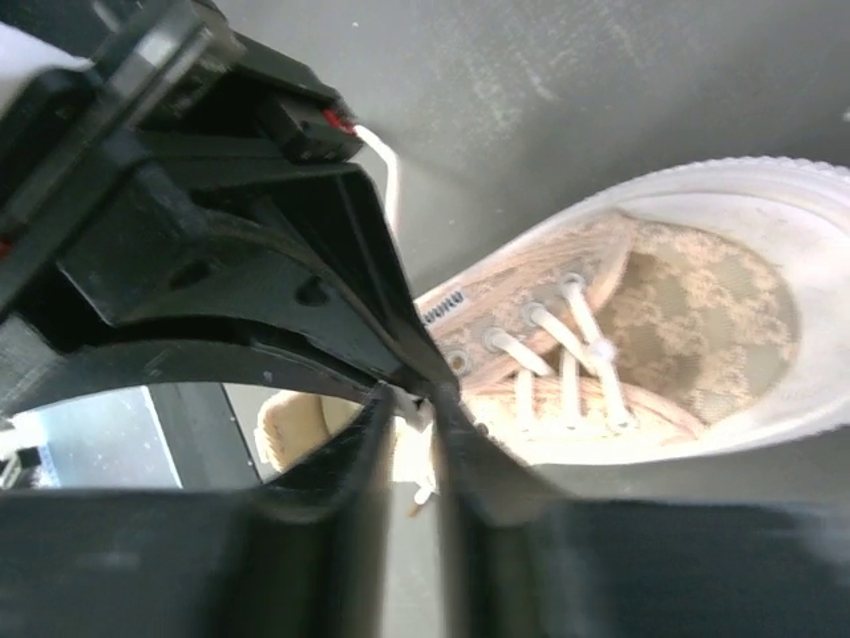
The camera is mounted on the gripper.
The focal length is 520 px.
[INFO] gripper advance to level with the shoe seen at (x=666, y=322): 2.9 centimeters
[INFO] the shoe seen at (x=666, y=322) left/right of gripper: right
